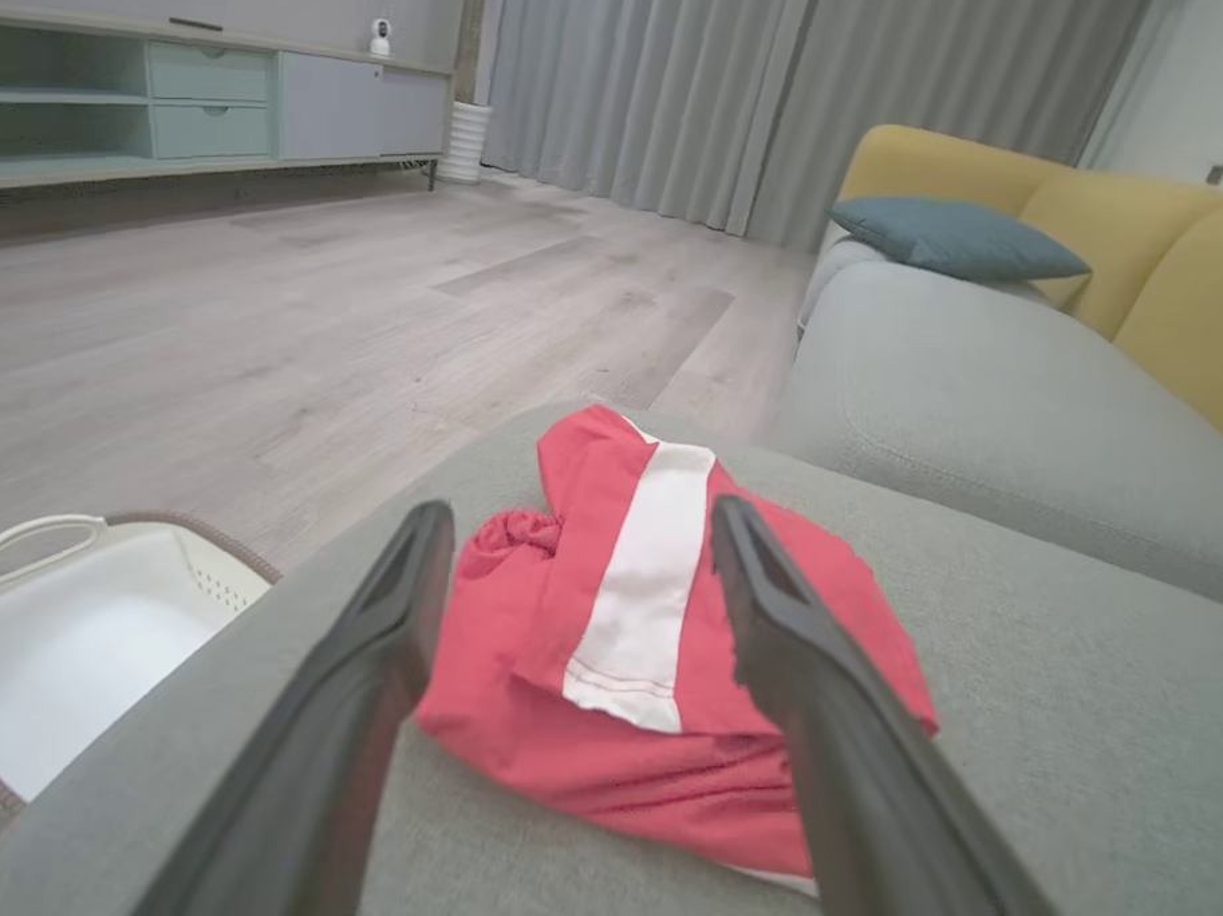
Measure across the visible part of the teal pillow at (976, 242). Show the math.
Physical span ≈ 63.0 cm
Edge pixels: (828, 213), (1085, 264)
Span in the image = sqrt((1085 - 828)^2 + (264 - 213)^2) = 262 px
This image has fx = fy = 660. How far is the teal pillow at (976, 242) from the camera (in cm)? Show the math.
Depth = focal length * physical span / span in the image = 660 * 63.0 / 262 = 158.7 cm
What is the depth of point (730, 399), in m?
1.52
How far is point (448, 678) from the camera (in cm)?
22.4
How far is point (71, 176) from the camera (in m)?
1.51
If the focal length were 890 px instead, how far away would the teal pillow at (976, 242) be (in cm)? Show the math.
Depth = focal length * physical span / span in the image = 890 * 63.0 / 262 = 214.0 cm
